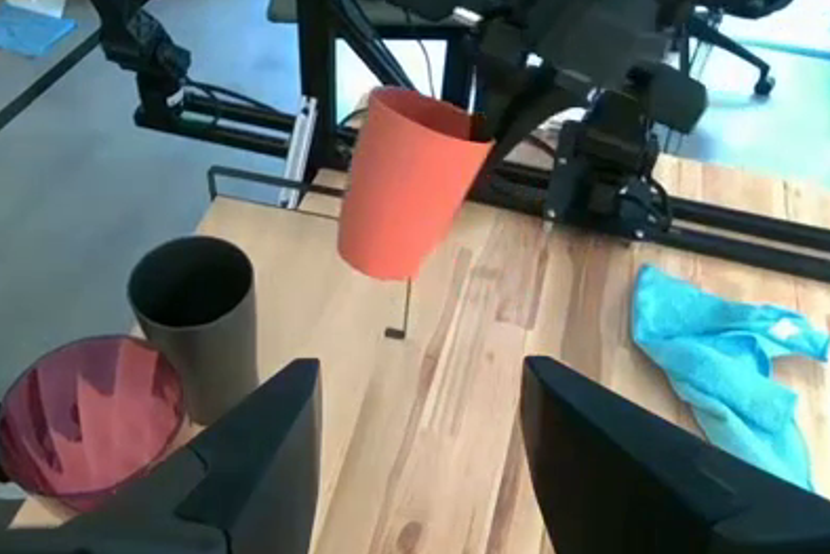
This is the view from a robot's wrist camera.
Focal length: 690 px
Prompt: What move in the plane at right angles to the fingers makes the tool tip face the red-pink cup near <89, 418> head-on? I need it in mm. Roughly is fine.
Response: 150 millimetres left and 138 millimetres down

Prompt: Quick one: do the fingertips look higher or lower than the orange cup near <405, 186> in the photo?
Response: lower

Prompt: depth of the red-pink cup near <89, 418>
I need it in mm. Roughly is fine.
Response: 347 millimetres

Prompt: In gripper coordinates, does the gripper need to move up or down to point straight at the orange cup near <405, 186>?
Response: down

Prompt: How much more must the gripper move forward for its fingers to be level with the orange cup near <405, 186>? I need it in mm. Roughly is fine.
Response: 283 millimetres

